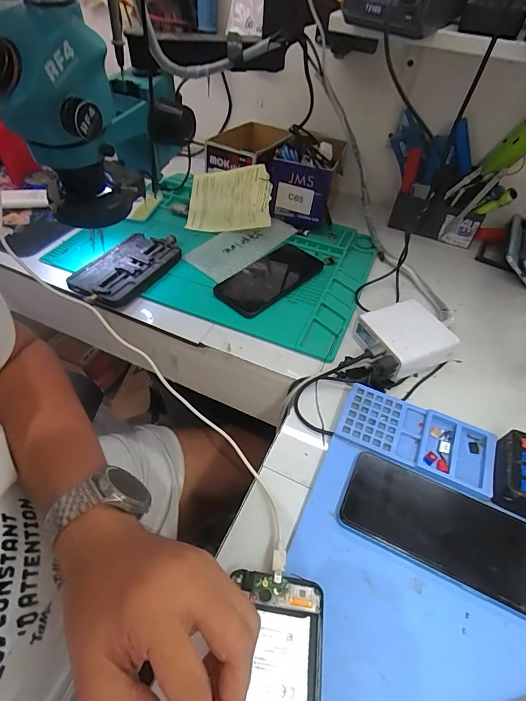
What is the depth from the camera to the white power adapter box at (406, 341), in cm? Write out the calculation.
Edge pixels: (378, 309), (434, 368)
Real size parallel to the image plane ≈ 9.8 cm
Size in the image = √((434 − 378)² + (368 − 309)²) = 81 px
Focal length ≈ 380 px
Distance from the camera = focal length × real size / size in the image = 380 × 9.8 / 81 = 46.0 cm
